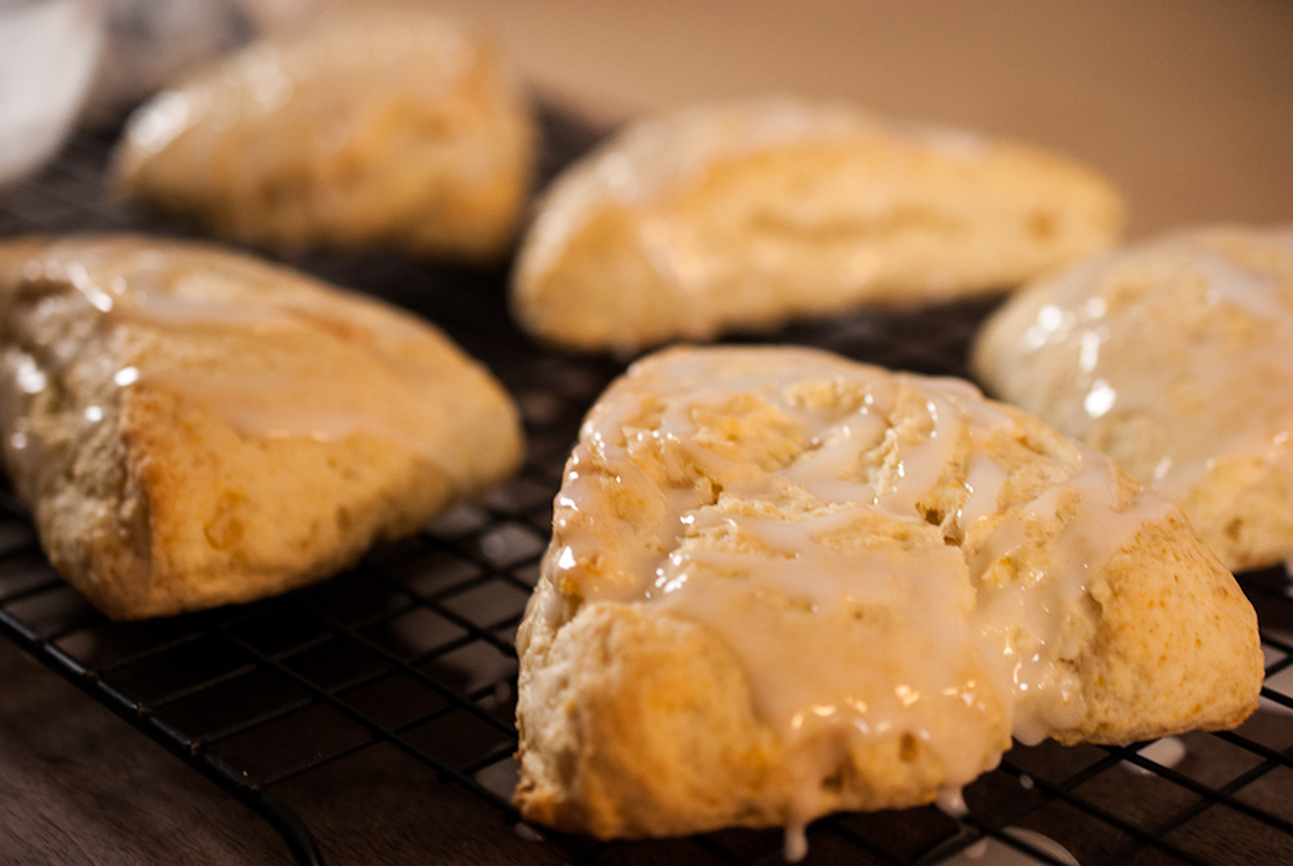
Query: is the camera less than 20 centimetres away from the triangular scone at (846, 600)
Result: No
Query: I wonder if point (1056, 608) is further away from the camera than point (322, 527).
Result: No
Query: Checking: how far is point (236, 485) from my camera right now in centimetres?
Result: Depth: 28.2 centimetres.
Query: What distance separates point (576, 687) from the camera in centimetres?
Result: Around 23.2 centimetres.
